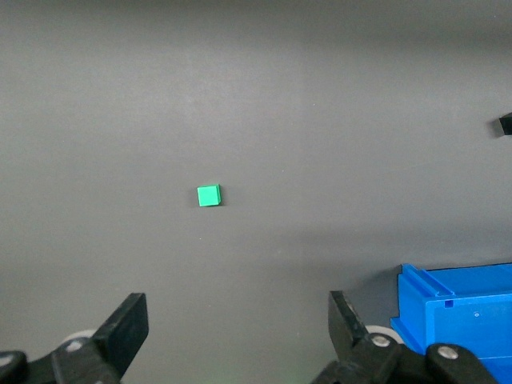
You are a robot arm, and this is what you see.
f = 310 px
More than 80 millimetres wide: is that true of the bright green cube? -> no
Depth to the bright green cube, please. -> 590 millimetres
